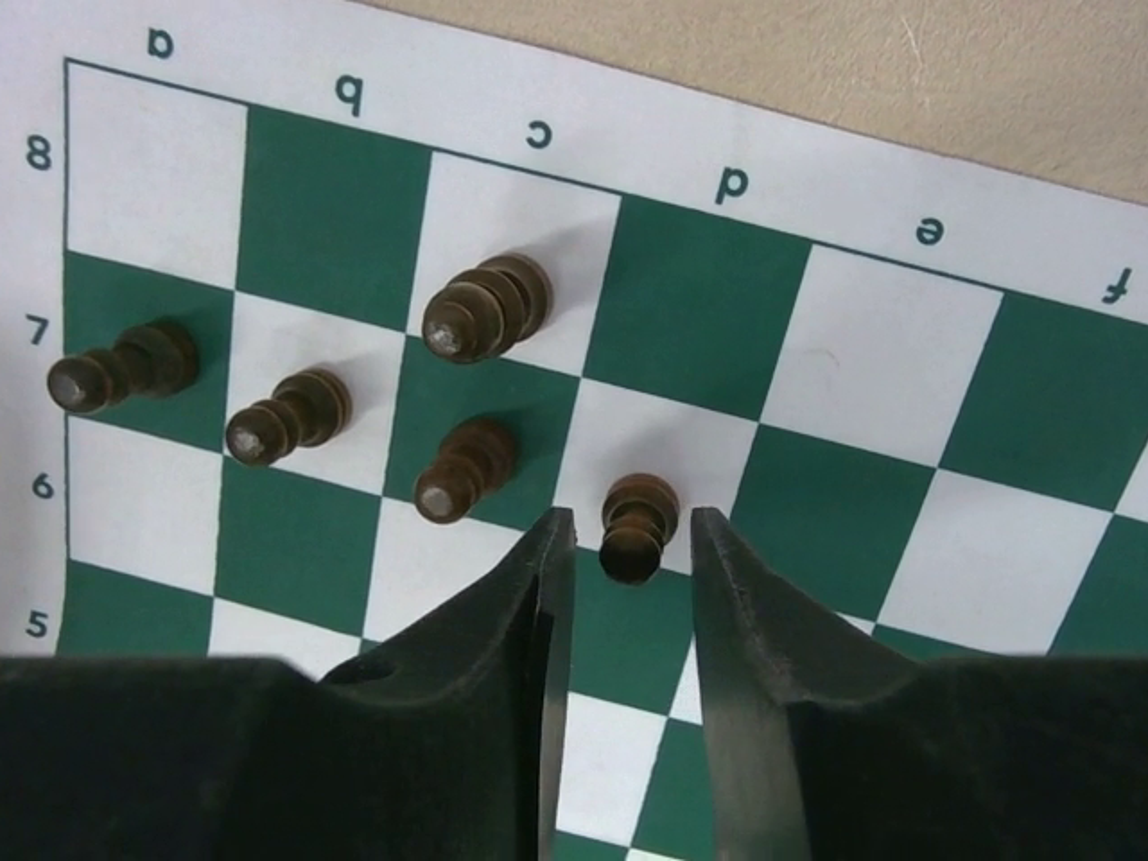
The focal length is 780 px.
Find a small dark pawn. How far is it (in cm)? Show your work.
Position in the image: (300, 417)
Edges: (228, 448), (347, 389)
Size in the image = sqrt((347 - 228)^2 + (448 - 389)^2) = 133 px
True size ≈ 2.7 cm
Depth = focal length * true size / size in the image = 780 * 2.7 / 133 = 15.8 cm
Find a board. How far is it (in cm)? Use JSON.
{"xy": [1008, 390], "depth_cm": 15.1}
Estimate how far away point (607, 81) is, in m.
0.142
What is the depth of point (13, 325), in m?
0.167
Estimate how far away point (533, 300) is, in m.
0.145
